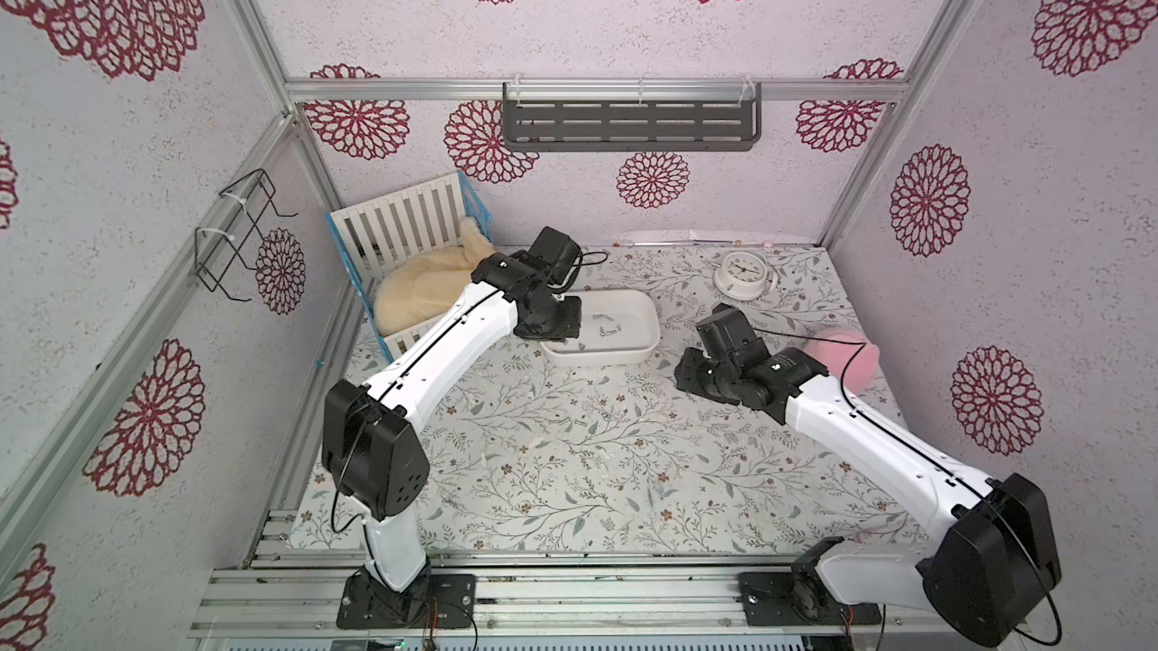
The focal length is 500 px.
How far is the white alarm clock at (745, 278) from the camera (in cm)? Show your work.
Opposite edges: (718, 264), (772, 291)
True size ≈ 13.6 cm
Size in the image = sqrt((772 - 718)^2 + (291 - 264)^2) = 60 px
Distance = focal length * true size / size in the image = 500 * 13.6 / 60 = 113.3 cm
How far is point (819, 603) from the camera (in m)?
0.661
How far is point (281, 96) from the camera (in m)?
0.932
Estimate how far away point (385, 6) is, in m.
0.855
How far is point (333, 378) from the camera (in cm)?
102.5
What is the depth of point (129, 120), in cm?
63.1
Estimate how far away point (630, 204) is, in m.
1.205
